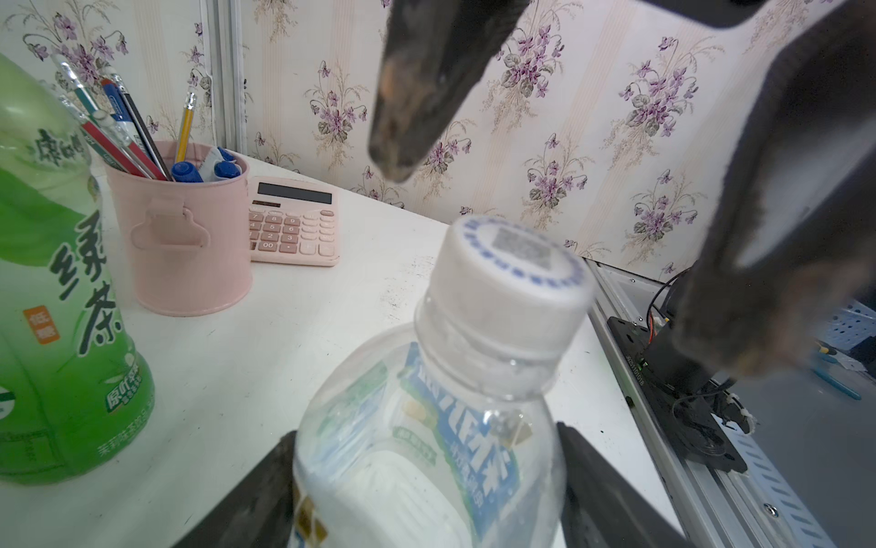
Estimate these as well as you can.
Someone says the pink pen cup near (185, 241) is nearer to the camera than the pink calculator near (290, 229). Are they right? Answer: yes
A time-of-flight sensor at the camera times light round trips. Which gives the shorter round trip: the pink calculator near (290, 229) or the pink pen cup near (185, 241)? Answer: the pink pen cup
